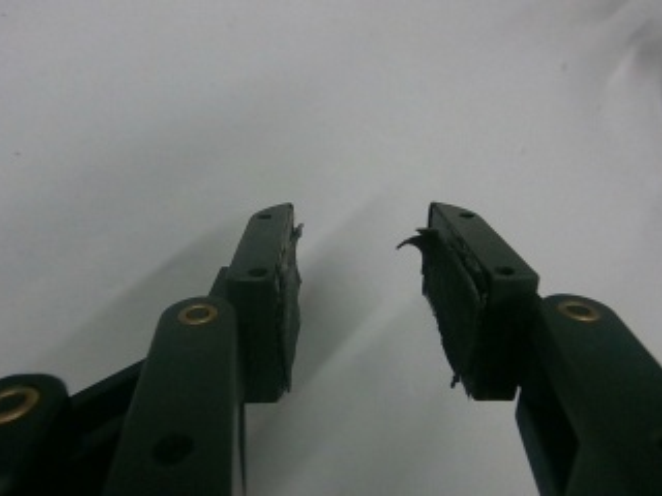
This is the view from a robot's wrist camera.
Determine whether pixel 406,240 is positioned farther from the camera than pixel 344,426.
a) No b) Yes

b

Between pixel 325,122 and pixel 499,408, how far is it?
a) 4.1 inches b) 2.8 inches

a

I need to know: is pixel 193,319 over 4 inches from the camera?
a) Yes b) No

b

Which is the closer of the two, pixel 325,122 or pixel 578,34?
a) pixel 578,34 b) pixel 325,122

b

Taking depth into account, what's the distance between pixel 301,435 and pixel 193,319?
a) 3.5 inches b) 1.4 inches c) 0.9 inches d) 2.2 inches

d

Give me the depth of pixel 301,435.
a) 6.7 inches b) 3.0 inches c) 4.5 inches d) 10.1 inches

c

